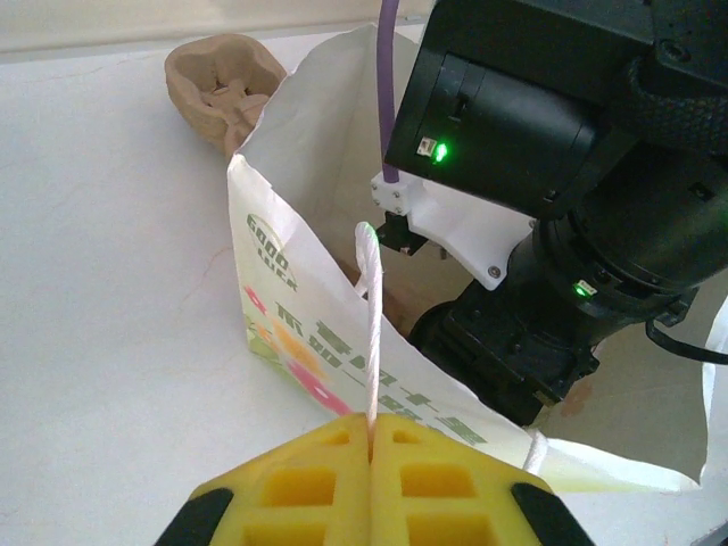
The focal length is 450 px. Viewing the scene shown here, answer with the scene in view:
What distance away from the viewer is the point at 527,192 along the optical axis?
13.3 cm

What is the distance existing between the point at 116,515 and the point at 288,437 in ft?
0.440

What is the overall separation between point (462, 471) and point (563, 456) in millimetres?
100

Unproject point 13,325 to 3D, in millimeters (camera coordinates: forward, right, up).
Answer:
(368, -293, -45)

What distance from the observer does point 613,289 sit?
0.162m

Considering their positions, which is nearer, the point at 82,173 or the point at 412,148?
the point at 412,148

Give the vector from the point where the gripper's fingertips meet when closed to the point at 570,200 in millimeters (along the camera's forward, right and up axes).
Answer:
(39, 59, 56)

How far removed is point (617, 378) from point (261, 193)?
20.9 centimetres

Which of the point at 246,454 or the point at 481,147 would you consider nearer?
the point at 481,147

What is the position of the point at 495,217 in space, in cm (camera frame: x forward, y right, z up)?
(22.2, 6.5, 2.7)

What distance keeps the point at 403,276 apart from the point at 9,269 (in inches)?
13.70

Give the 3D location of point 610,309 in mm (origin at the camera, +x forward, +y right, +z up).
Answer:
(172, 95, -15)

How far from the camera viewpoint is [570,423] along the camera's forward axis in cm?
25.3

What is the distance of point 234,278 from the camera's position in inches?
16.77

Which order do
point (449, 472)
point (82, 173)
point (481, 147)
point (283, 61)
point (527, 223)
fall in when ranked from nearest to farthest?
point (449, 472), point (481, 147), point (527, 223), point (82, 173), point (283, 61)

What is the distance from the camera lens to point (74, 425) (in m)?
0.345

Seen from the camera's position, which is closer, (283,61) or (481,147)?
(481,147)

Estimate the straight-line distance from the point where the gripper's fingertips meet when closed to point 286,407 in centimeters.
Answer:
30.8

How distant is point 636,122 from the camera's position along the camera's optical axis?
11.0 centimetres

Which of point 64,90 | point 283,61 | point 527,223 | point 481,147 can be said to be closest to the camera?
point 481,147

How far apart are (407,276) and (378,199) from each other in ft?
0.644

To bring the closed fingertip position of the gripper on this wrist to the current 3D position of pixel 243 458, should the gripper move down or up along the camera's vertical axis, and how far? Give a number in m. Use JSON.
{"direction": "down", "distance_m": 0.116}

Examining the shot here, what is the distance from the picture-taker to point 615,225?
0.148m

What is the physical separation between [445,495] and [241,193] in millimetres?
139

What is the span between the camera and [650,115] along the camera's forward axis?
107mm

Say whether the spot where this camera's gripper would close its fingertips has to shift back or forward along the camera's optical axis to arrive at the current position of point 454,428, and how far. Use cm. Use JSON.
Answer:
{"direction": "forward", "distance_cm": 8.6}

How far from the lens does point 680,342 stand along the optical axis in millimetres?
203
